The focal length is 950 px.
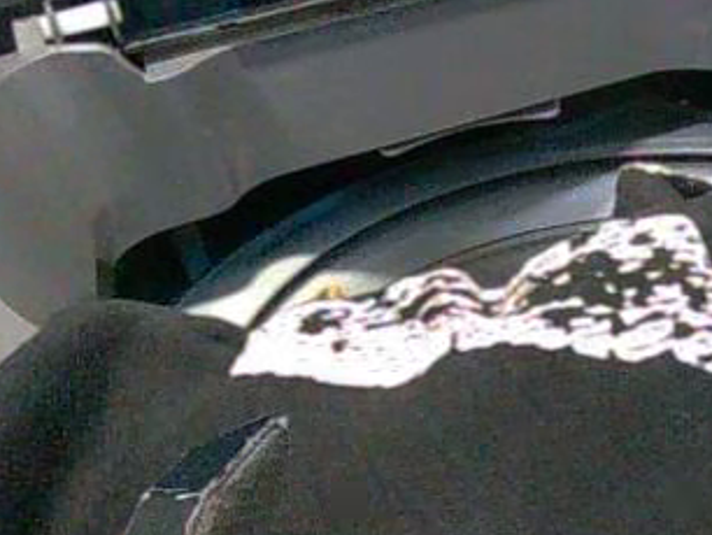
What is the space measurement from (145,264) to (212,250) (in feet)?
0.198

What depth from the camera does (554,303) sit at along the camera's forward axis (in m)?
0.163

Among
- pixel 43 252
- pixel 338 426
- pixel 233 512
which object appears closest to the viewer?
pixel 233 512

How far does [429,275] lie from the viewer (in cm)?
19.2

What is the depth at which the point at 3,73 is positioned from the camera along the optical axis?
0.384 m

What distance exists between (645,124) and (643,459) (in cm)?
42.4

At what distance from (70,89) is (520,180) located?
0.259m

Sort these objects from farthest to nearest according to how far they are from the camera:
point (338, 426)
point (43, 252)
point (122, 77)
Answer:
point (122, 77)
point (43, 252)
point (338, 426)

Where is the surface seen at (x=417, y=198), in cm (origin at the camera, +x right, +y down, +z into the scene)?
(3.5, -3.8, 53.6)

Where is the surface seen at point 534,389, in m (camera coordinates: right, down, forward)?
(0.029, 0.020, 0.149)

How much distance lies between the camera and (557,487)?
0.137 m

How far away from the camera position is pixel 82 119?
0.405 metres

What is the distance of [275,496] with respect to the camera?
0.348 feet

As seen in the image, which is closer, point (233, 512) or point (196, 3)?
point (233, 512)

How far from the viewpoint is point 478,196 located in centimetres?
54.8

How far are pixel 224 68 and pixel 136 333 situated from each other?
276 mm

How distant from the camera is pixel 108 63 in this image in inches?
16.37

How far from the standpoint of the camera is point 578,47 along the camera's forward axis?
1.561 ft

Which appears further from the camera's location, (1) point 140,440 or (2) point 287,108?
(2) point 287,108

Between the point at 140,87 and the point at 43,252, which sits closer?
the point at 43,252

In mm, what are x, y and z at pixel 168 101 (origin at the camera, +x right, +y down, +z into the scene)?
(-82, -73, 431)

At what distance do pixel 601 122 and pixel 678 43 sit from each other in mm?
65

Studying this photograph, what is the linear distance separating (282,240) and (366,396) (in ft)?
1.203
